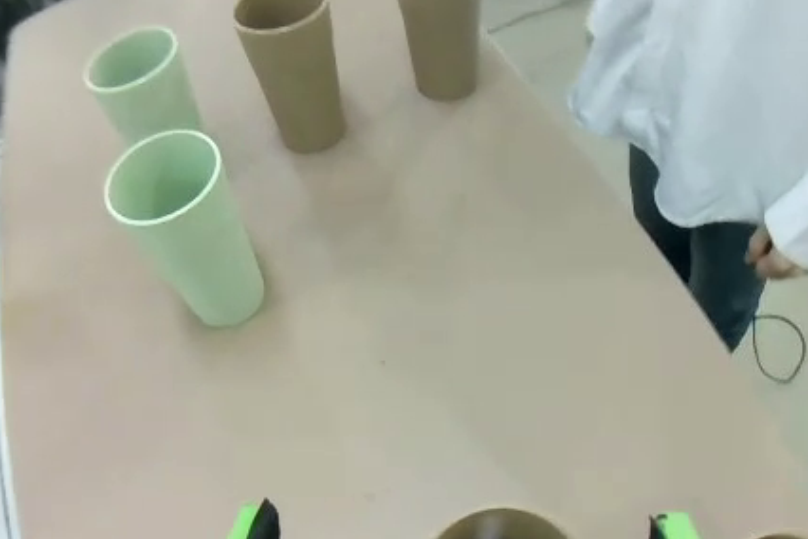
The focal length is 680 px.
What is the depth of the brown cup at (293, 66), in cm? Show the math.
True span: about 7.2 cm
Edges: (258, 81), (332, 51)
Apparent span = sqrt((332 - 258)^2 + (81 - 51)^2) = 80 px
Depth = focal length * true span / apparent span = 680 * 7.2 / 80 = 61.2 cm
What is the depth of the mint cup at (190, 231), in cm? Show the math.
True span: about 7.4 cm
Edges: (141, 248), (238, 215)
Apparent span = sqrt((238 - 141)^2 + (248 - 215)^2) = 102 px
Depth = focal length * true span / apparent span = 680 * 7.4 / 102 = 49.3 cm
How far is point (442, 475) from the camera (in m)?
0.488
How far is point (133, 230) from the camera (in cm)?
43.4
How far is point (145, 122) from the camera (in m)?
0.550
